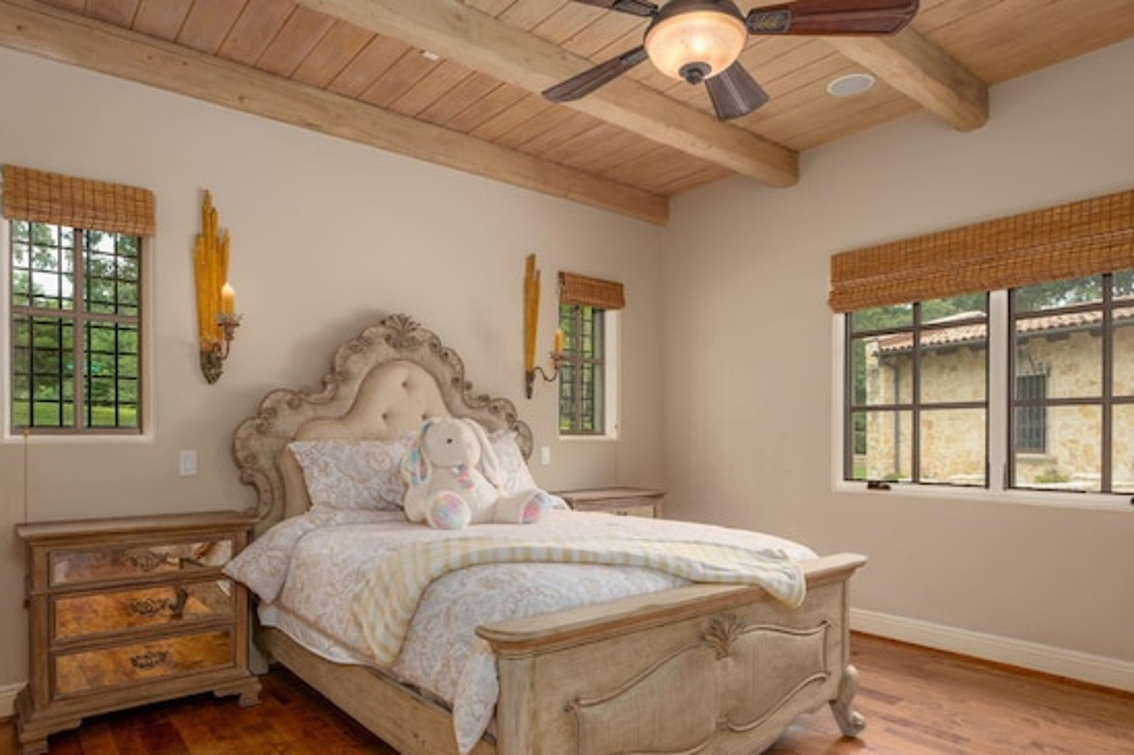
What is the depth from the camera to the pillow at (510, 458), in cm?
389.0
